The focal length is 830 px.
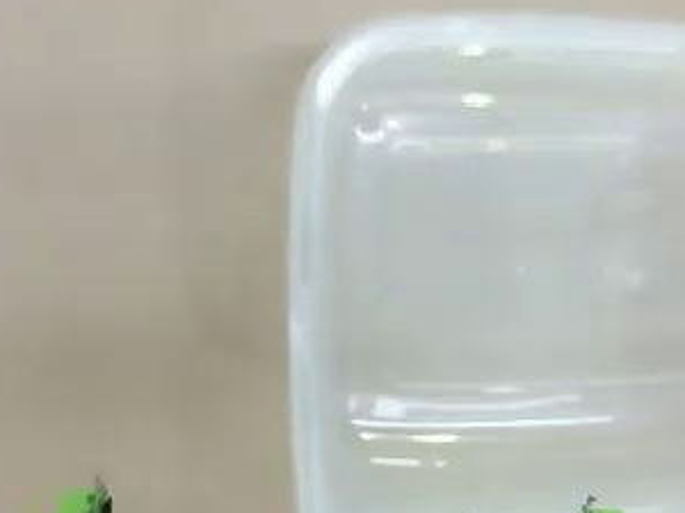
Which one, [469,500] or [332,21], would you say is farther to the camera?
[469,500]

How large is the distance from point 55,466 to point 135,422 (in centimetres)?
4.7

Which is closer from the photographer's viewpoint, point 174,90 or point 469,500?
point 174,90

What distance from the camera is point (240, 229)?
36.8cm

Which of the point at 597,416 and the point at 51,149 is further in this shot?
the point at 597,416

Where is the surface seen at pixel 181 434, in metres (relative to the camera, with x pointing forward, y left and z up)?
(0.381, 0.076, -0.084)

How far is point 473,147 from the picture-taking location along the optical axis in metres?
0.37

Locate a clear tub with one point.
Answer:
(640, 281)

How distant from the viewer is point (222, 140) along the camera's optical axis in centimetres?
36.0

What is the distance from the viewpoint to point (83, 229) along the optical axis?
35.9cm

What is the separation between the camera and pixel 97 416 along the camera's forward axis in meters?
0.38

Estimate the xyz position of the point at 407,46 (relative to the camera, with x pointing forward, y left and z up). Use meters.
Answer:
(0.362, -0.030, 0.094)

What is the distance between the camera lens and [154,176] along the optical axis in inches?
14.12

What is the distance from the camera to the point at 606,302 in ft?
1.29

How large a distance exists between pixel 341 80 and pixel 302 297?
9.9 cm

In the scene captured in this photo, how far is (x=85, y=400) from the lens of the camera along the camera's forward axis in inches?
14.67

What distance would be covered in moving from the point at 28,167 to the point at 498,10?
224 mm

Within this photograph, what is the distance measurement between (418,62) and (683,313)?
18.5 cm
